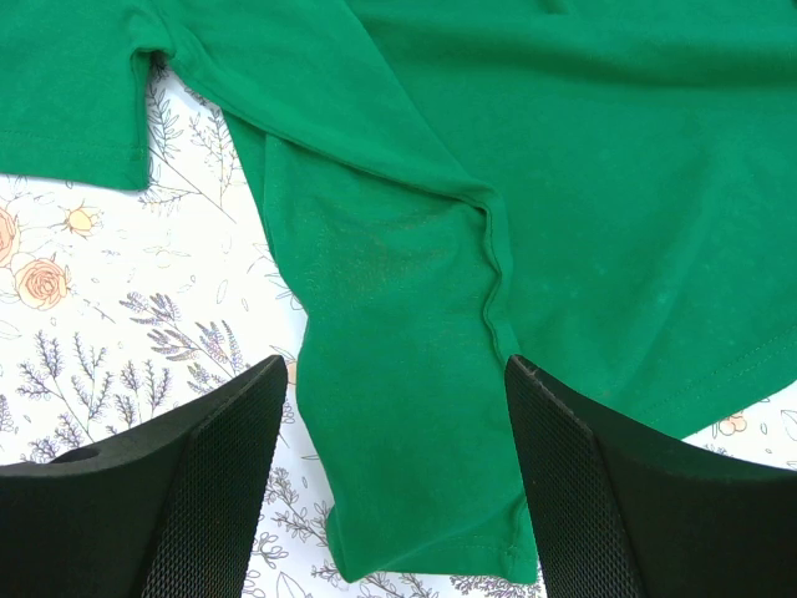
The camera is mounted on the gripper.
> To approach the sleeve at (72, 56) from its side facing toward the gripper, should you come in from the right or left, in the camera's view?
right
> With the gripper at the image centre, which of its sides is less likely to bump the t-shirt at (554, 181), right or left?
left
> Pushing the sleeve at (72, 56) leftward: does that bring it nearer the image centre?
no
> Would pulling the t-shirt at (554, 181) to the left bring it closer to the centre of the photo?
yes
